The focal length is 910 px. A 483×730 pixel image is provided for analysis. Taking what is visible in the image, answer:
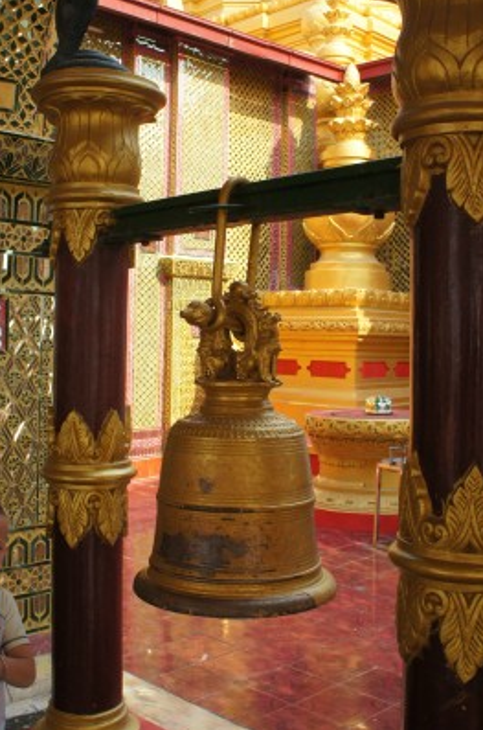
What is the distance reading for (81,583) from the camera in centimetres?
284

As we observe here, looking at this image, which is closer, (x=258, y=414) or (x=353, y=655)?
(x=258, y=414)

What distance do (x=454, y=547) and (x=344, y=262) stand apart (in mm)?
9091

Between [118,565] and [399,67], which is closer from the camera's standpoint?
[399,67]

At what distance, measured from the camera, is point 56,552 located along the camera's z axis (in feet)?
9.40

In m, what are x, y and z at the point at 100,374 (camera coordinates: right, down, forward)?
(-0.42, 0.03, 2.73)

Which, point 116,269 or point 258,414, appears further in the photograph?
point 116,269

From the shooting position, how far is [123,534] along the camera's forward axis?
2.86 metres

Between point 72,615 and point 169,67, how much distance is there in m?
7.74

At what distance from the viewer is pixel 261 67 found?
10.5 metres

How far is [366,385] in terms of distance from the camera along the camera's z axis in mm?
9595

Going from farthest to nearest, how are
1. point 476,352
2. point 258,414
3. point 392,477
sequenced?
1. point 392,477
2. point 258,414
3. point 476,352

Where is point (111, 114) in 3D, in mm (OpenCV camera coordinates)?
(-378, -724, 2596)

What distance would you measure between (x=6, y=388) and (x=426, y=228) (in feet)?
8.92

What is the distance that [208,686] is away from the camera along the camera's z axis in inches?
168

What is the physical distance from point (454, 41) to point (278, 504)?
0.94 metres

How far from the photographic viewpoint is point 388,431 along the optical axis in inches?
298

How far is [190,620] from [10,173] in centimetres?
276

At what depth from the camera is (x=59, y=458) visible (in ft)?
8.91

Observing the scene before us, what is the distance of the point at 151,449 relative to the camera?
9561 mm

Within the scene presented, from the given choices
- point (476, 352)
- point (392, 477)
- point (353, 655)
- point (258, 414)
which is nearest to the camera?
point (476, 352)

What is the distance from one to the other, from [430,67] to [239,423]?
2.55 ft

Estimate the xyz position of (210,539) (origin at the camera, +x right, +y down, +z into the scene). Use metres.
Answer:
(-0.06, 0.34, 1.83)
